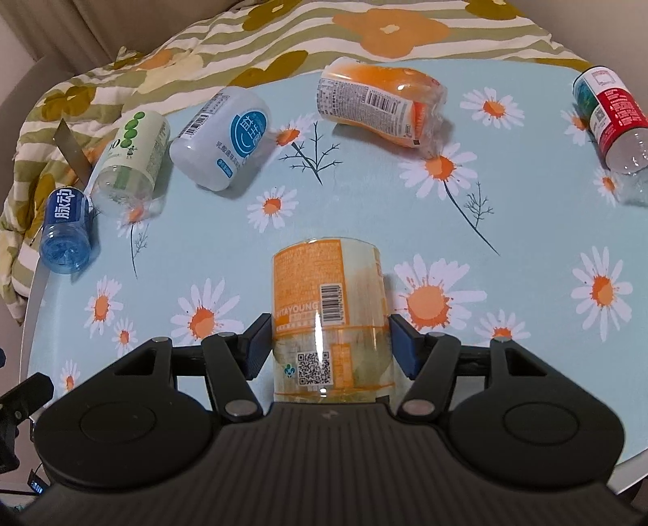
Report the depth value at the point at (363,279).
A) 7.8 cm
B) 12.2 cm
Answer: B
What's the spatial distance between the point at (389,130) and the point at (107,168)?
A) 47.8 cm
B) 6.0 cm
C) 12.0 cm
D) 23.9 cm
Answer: D
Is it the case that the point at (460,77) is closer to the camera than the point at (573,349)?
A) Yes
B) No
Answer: B
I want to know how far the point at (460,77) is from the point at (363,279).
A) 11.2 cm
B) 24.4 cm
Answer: B
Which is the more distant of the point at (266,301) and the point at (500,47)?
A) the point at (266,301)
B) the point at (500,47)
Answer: B
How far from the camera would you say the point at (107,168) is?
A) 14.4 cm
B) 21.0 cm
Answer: B
